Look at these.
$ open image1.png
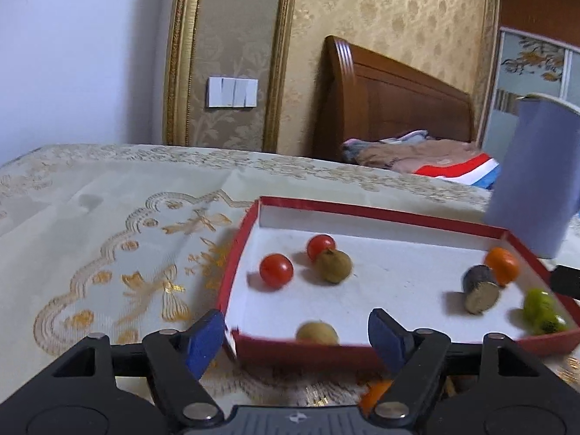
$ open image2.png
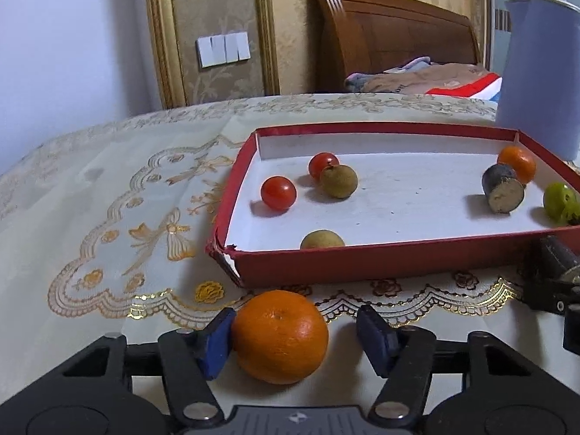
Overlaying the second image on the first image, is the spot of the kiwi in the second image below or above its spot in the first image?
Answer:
above
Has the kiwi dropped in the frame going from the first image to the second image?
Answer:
no
